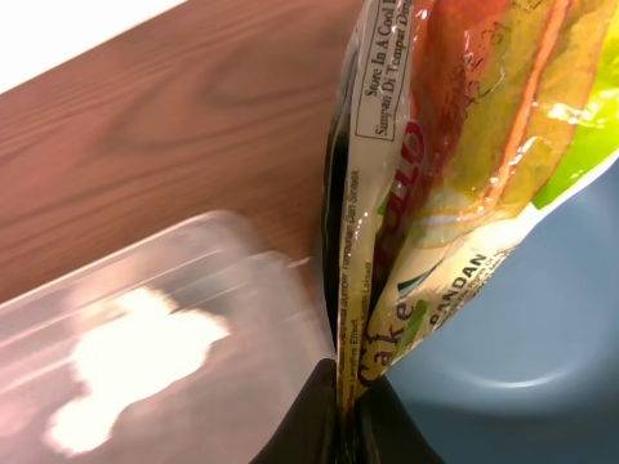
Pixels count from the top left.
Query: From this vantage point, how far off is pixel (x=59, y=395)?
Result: 0.303 meters
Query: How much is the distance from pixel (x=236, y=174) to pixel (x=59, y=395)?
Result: 0.197 meters
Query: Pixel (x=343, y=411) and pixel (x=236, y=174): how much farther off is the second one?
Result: 0.242 meters
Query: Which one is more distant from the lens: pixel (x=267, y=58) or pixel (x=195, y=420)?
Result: pixel (x=267, y=58)
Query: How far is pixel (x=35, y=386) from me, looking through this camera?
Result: 0.310 meters
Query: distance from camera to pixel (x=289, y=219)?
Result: 0.295 meters
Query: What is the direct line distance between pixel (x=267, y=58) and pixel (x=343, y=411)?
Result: 0.315 meters
